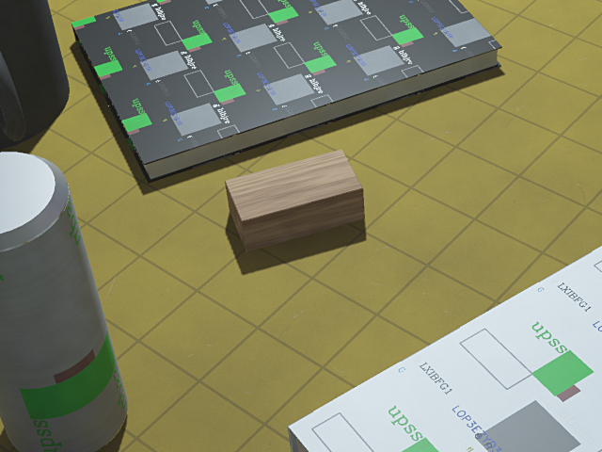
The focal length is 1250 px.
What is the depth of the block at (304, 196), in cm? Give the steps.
True size ~ 6.4 cm
Edges: (232, 217), (359, 181)
Apparent size = sqrt((359 - 232)**2 + (217 - 181)**2) = 132 px
Distance = focal length * true size / apparent size = 1250 * 6.4 / 132 = 60.6 cm
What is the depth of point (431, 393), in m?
0.508
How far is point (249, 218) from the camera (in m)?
0.598
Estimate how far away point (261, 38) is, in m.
0.715
